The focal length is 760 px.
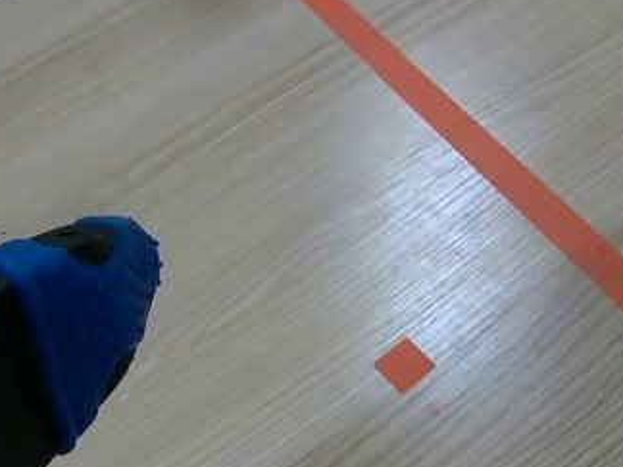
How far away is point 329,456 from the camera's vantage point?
321 mm

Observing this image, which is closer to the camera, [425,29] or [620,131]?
[620,131]

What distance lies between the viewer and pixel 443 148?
39.2cm

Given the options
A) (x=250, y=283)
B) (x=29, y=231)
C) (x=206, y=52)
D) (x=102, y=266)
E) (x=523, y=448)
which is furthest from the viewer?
(x=206, y=52)

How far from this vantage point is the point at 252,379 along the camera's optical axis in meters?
0.347

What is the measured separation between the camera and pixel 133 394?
0.355 metres

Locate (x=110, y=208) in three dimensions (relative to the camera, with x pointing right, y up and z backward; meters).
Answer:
(-0.107, 0.014, -0.417)

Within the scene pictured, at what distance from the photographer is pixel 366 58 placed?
43.7cm

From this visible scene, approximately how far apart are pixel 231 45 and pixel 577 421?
11.66 inches

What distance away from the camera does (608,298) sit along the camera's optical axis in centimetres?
33.0

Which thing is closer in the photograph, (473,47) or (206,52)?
(473,47)

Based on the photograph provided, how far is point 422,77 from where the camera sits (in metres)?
0.420

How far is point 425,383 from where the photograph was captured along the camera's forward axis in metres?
0.328

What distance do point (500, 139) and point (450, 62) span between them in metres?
0.062

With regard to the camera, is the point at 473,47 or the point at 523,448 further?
the point at 473,47

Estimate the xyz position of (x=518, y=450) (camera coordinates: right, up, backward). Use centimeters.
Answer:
(8.5, -8.9, -30.5)

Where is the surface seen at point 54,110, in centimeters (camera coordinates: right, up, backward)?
(-15.3, 7.4, -46.6)

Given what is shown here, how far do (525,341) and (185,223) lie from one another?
183mm

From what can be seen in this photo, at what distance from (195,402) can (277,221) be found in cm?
9.9

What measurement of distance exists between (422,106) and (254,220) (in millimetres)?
110

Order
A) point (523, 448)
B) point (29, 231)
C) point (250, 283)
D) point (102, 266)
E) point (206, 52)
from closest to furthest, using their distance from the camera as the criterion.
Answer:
point (102, 266)
point (523, 448)
point (250, 283)
point (29, 231)
point (206, 52)

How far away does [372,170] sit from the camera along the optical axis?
39.4 cm

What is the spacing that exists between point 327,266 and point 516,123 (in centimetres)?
12.6
